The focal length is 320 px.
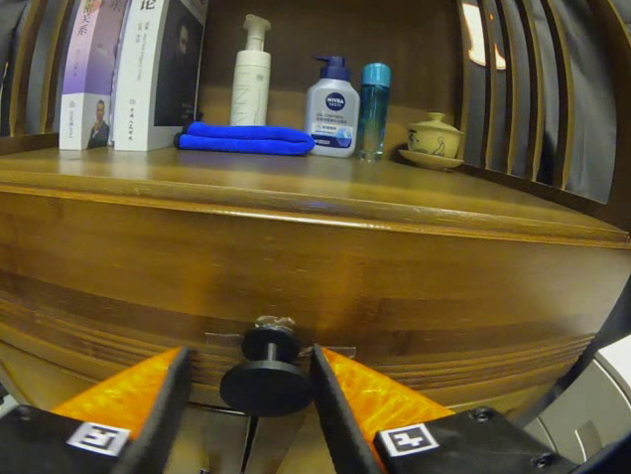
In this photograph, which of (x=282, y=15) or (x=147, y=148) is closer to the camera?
(x=147, y=148)

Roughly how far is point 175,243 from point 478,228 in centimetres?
13.5

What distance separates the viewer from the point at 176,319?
137mm

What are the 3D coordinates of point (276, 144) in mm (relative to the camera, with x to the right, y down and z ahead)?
(-37, -105, 310)

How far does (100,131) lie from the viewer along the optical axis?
261mm

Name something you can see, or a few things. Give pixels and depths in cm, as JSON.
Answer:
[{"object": "drawer knob", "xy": [266, 380], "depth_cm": 10.8}, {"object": "bench", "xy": [173, 176], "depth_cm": 14.2}]

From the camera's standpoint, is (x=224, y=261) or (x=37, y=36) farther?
(x=37, y=36)

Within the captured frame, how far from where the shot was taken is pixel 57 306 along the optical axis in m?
0.131

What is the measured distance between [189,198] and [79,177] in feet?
0.200

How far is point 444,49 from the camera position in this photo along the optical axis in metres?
0.423

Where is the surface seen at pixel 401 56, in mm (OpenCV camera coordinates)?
(150, -320, 427)

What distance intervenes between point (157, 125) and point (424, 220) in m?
0.259

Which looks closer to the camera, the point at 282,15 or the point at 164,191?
the point at 164,191

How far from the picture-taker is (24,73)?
175 millimetres

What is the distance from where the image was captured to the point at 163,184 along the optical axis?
0.128m

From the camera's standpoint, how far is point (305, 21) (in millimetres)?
394

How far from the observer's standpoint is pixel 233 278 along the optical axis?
5.20 inches

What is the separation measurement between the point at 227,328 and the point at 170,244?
5.1cm
